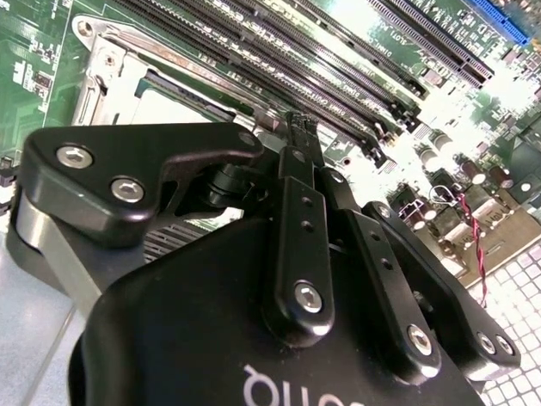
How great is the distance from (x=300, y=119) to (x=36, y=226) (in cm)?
10.5

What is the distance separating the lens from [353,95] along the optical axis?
5.79 inches

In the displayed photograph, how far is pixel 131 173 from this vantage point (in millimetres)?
79

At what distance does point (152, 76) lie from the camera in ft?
0.450

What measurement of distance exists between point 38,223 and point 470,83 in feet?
0.516

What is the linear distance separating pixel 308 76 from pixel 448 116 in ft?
0.229

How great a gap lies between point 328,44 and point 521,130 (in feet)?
0.346

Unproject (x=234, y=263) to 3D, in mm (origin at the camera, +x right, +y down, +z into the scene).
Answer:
(-8, 14, 76)

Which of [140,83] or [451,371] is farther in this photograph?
[140,83]

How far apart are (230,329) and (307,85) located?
11.2 cm

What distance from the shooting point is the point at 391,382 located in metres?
0.069

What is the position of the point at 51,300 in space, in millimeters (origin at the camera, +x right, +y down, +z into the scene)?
(-111, 49, 171)

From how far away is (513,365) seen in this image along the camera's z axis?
8.7 cm

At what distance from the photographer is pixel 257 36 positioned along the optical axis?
0.132 metres

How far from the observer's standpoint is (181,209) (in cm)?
11.3

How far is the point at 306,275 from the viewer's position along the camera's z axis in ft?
0.241

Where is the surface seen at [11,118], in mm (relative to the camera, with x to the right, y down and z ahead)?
(-117, -38, 152)

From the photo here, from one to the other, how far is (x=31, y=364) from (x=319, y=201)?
14.7 centimetres

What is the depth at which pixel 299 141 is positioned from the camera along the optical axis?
141 millimetres

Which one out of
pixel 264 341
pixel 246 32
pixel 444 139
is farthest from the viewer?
pixel 444 139

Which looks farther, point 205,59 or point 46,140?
point 205,59

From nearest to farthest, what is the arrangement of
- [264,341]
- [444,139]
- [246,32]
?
[264,341]
[246,32]
[444,139]

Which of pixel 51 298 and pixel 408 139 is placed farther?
pixel 51 298
